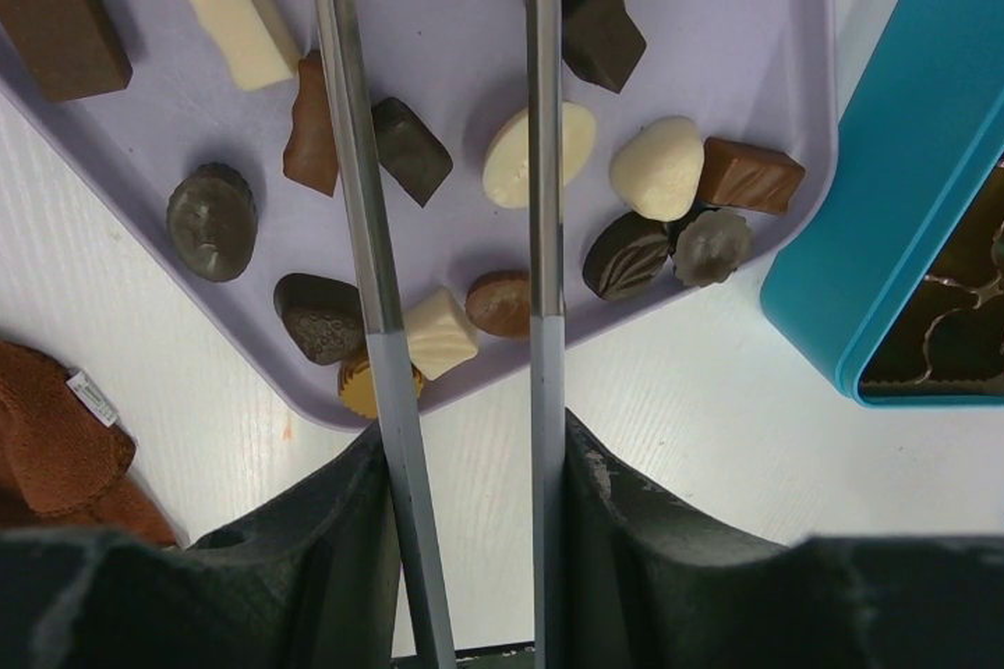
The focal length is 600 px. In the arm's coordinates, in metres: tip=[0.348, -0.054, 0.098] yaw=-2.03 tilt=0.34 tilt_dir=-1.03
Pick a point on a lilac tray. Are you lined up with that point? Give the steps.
Lilac tray: pixel (736, 63)
Going straight down, the gripper lands at: (436, 260)
Error right in the image ≈ 0.100 m
Error up in the image ≈ 0.063 m
Image right, in the arm's axes = (cos(yaw), sin(yaw)) = (cos(-2.03), sin(-2.03)) = (-0.443, -0.896)
Image up, in the arm's axes = (-sin(yaw), cos(yaw)) = (0.896, -0.443)
Move = error right · image right + error up · image up = 0.100 · (-0.443, -0.896) + 0.063 · (0.896, -0.443) = (0.012, -0.118) m
Goal = tip + move = (0.348, -0.054) + (0.012, -0.118) = (0.360, -0.172) m
Length of the move = √(0.012² + (-0.118)²) = 0.119 m
Lined up (within 0.02 m)? 0.119 ≥ 0.02, so no
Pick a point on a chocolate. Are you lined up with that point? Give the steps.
Chocolate: pixel (413, 154)
Going straight down, the gripper lands at: (436, 260)
Error right in the image ≈ -0.007 m
Error up in the image ≈ 0.046 m
Image right, in the arm's axes = (cos(yaw), sin(yaw)) = (cos(-2.03), sin(-2.03)) = (-0.443, -0.896)
Image up, in the arm's axes = (-sin(yaw), cos(yaw)) = (0.896, -0.443)
Move = error right · image right + error up · image up = -0.007 · (-0.443, -0.896) + 0.046 · (0.896, -0.443) = (0.044, -0.014) m
Goal = tip + move = (0.348, -0.054) + (0.044, -0.014) = (0.392, -0.068) m
Length of the move = √(0.044² + (-0.014)²) = 0.046 m
Lined up (within 0.02 m)? 0.046 ≥ 0.02, so no
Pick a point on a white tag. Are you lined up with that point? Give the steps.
White tag: pixel (84, 389)
Going straight down, the gripper lands at: (436, 260)
Error right in the image ≈ -0.132 m
Error up in the image ≈ -0.040 m
Image right, in the arm's axes = (cos(yaw), sin(yaw)) = (cos(-2.03), sin(-2.03)) = (-0.443, -0.896)
Image up, in the arm's axes = (-sin(yaw), cos(yaw)) = (0.896, -0.443)
Move = error right · image right + error up · image up = -0.132 · (-0.443, -0.896) + (-0.040) · (0.896, -0.443) = (0.023, 0.136) m
Goal = tip + move = (0.348, -0.054) + (0.023, 0.136) = (0.371, 0.082) m
Length of the move = √(0.023² + 0.136²) = 0.138 m
Lined up (within 0.02 m)? 0.138 ≥ 0.02, so no
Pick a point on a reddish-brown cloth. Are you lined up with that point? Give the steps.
Reddish-brown cloth: pixel (14, 439)
Going straight down, the gripper lands at: (436, 260)
Error right in the image ≈ -0.150 m
Error up in the image ≈ -0.044 m
Image right, in the arm's axes = (cos(yaw), sin(yaw)) = (cos(-2.03), sin(-2.03)) = (-0.443, -0.896)
Image up, in the arm's axes = (-sin(yaw), cos(yaw)) = (0.896, -0.443)
Move = error right · image right + error up · image up = -0.150 · (-0.443, -0.896) + (-0.044) · (0.896, -0.443) = (0.027, 0.154) m
Goal = tip + move = (0.348, -0.054) + (0.027, 0.154) = (0.375, 0.100) m
Length of the move = √(0.027² + 0.154²) = 0.156 m
Lined up (within 0.02 m)? 0.156 ≥ 0.02, so no
